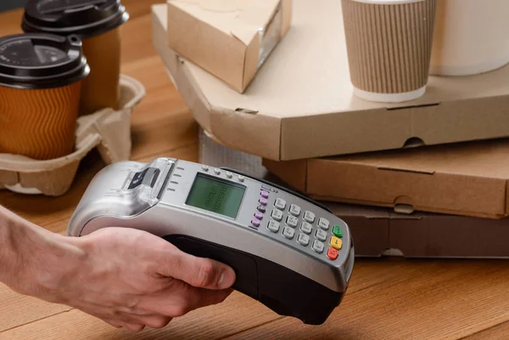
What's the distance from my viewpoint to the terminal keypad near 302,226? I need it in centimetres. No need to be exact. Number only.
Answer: 83
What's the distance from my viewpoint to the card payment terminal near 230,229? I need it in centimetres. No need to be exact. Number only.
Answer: 81
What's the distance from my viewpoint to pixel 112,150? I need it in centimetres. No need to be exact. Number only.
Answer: 111
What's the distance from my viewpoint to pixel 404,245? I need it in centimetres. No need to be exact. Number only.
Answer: 96
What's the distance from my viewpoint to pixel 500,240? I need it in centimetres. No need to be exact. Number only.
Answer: 95
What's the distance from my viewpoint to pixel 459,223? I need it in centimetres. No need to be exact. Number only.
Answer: 94
